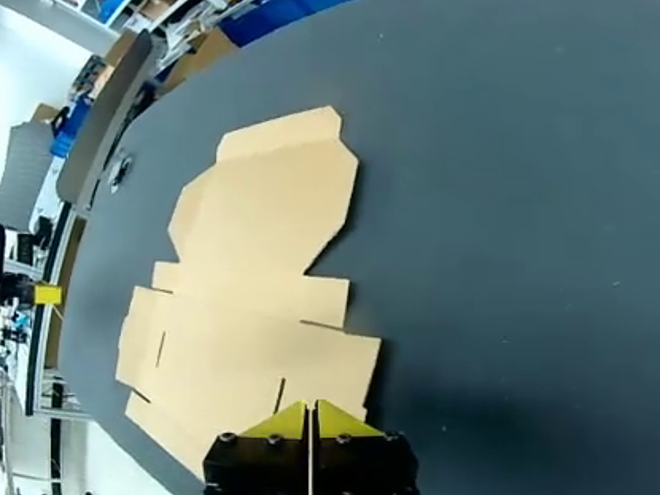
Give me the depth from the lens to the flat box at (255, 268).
roughly 0.31 metres
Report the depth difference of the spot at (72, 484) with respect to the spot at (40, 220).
roughly 0.69 metres
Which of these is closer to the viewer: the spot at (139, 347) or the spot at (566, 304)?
the spot at (566, 304)
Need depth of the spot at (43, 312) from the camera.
roughly 1.00 metres
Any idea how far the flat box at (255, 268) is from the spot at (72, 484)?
roughly 3.51 metres
